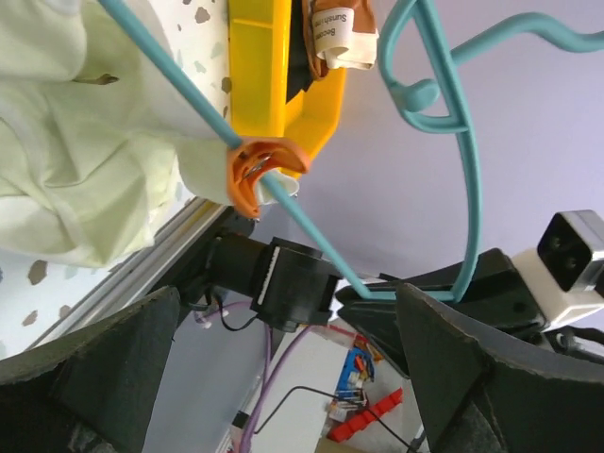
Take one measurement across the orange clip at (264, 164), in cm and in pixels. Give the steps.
Actual size ≈ 3.3 cm
Edges: (229, 197), (291, 140)
Apparent size = √((291 − 229)² + (197 − 140)²) = 84 px
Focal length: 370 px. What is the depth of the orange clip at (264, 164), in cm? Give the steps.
Distance from the camera = focal length × actual size / apparent size = 370 × 3.3 / 84 = 14.5 cm
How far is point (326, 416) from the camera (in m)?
2.379
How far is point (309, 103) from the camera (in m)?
0.583
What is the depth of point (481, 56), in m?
0.483
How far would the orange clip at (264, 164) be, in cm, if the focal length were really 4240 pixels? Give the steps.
Distance from the camera = focal length × actual size / apparent size = 4240 × 3.3 / 84 = 166.6 cm
